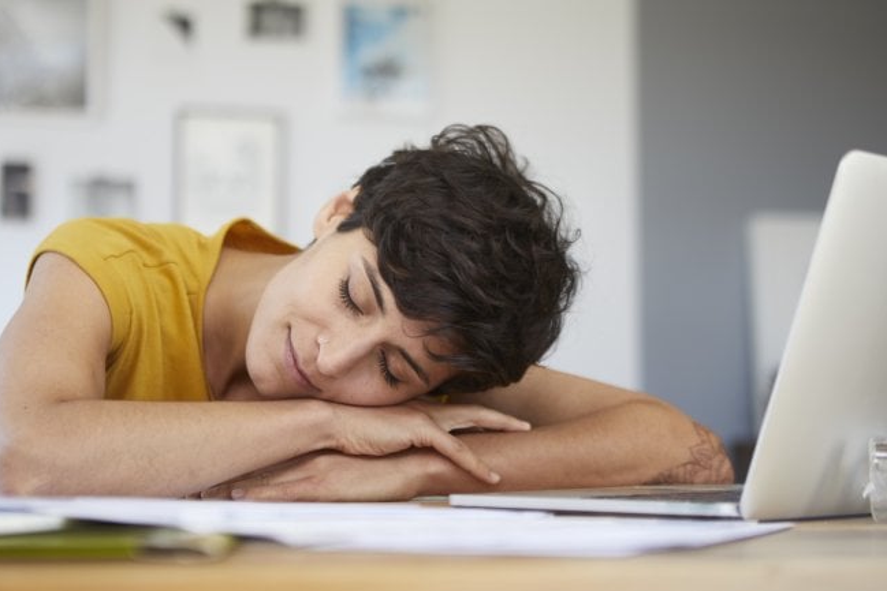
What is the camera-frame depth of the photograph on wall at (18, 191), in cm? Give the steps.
Opposite edges: (17, 161), (15, 220)
Real size across the line of sight ≈ 19.1 cm
Size in the image = √((17 - 15)² + (220 - 161)²) = 59 px
Focal length ≈ 1250 px
Distance from the camera = focal length × real size / size in the image = 1250 × 19.1 / 59 = 404.7 cm
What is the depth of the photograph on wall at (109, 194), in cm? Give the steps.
Opposite edges: (73, 195), (137, 196)
Real size across the line of sight ≈ 20.4 cm
Size in the image = √((137 - 73)² + (196 - 195)²) = 64 px
Distance from the camera = focal length × real size / size in the image = 1250 × 20.4 / 64 = 398.4 cm
